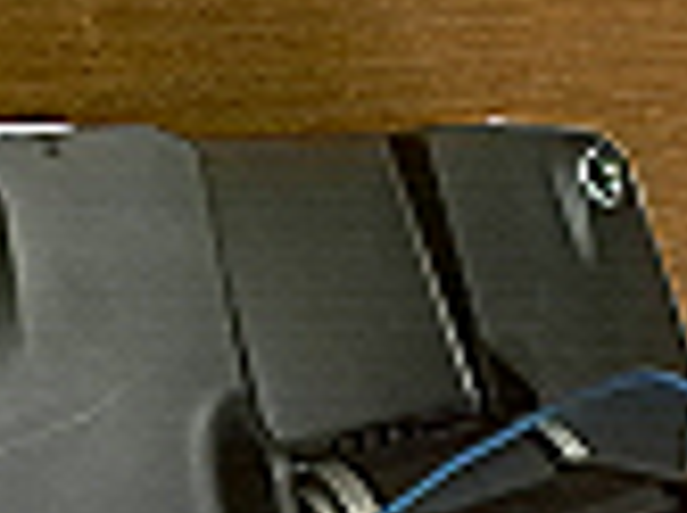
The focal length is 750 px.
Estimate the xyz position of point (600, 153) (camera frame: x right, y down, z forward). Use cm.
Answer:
(23.8, -9.6, 68.1)

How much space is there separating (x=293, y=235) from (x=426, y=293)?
11.7 cm

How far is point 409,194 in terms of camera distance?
0.63 metres

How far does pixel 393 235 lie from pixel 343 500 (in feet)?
0.84

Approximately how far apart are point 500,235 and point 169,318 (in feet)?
0.91

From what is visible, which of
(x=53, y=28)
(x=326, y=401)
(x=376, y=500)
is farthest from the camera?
(x=53, y=28)

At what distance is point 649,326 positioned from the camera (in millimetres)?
660

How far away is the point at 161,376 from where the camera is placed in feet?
1.55

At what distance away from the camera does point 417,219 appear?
0.62m

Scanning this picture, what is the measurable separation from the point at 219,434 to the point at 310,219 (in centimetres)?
19.4

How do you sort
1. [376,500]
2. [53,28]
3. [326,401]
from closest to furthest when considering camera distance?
[376,500] < [326,401] < [53,28]

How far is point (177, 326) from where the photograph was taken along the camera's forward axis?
48.5 centimetres

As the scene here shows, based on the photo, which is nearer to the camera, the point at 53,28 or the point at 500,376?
the point at 500,376

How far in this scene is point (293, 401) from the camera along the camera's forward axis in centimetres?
52.7

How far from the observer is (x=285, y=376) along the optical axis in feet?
1.75

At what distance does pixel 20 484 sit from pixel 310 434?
18.1 cm

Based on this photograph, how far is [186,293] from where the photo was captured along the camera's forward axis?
0.49 m

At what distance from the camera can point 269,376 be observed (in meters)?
0.53

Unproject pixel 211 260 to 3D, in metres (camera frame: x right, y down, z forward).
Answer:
(-0.087, 0.003, 0.506)

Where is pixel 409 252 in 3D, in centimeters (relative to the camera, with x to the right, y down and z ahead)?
(5.5, -0.3, 61.6)

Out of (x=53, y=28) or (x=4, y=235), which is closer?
(x=4, y=235)

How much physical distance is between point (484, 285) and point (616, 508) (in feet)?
0.88

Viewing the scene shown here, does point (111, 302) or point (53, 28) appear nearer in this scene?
point (111, 302)
